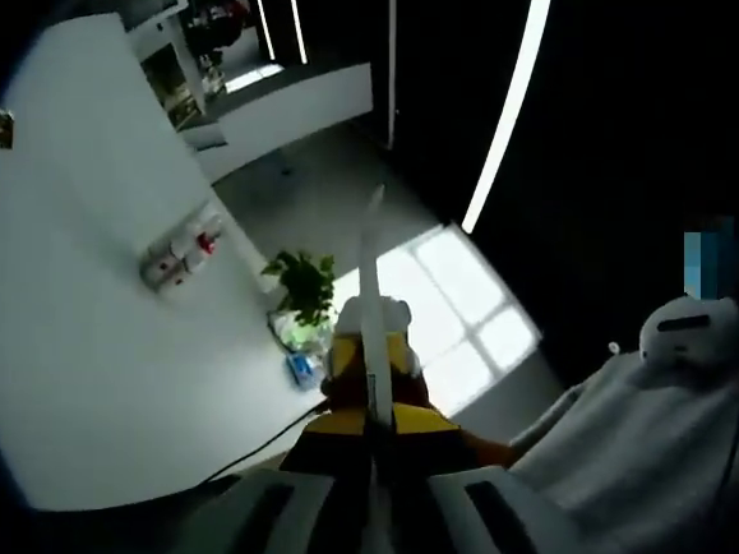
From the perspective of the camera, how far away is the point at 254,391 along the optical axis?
564 millimetres

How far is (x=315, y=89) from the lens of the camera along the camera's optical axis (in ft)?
7.700

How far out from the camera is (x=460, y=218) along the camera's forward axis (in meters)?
3.046

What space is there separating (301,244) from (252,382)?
242.7 cm

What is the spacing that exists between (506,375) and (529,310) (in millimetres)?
771

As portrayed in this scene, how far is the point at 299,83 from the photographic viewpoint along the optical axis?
219.4 centimetres

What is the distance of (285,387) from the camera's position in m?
0.795

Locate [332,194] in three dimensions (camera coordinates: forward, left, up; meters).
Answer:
(3.168, 0.455, 0.998)

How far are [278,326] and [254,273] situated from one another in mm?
353

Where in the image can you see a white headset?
[692,331]

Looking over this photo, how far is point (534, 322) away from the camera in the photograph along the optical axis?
2498 mm

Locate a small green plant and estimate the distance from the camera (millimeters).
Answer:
(305, 282), 1196 millimeters

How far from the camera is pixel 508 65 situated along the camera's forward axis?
1473 millimetres

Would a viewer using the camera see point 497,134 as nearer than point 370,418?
No

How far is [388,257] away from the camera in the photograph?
2.873 m

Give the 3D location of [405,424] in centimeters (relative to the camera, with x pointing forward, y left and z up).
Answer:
(8.2, -1.2, -5.0)

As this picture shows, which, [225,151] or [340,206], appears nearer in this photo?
[225,151]

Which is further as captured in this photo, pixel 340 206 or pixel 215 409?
pixel 340 206

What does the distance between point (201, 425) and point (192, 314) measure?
0.248 meters

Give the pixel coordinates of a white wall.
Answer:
(86,333)
